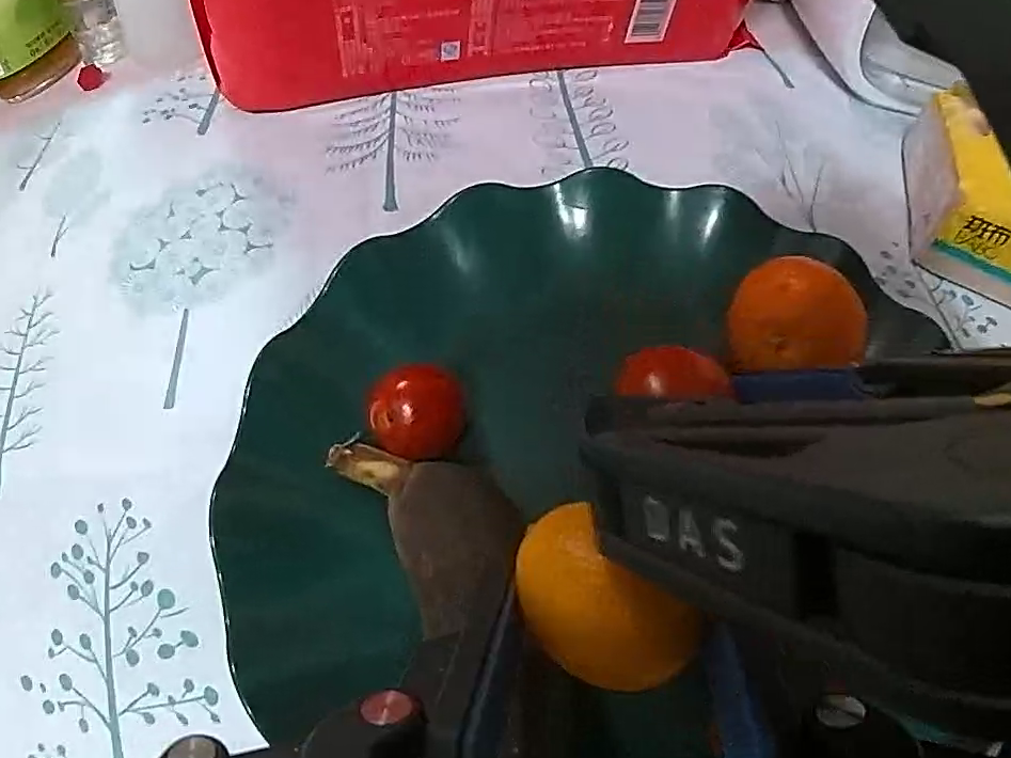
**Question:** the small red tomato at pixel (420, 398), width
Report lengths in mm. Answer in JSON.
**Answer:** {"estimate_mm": 27}

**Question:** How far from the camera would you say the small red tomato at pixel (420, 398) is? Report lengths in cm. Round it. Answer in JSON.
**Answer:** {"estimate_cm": 17}

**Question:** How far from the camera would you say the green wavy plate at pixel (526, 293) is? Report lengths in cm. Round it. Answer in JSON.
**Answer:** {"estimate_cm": 22}

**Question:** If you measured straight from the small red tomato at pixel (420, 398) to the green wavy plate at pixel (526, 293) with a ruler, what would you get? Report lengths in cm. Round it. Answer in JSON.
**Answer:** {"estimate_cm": 6}

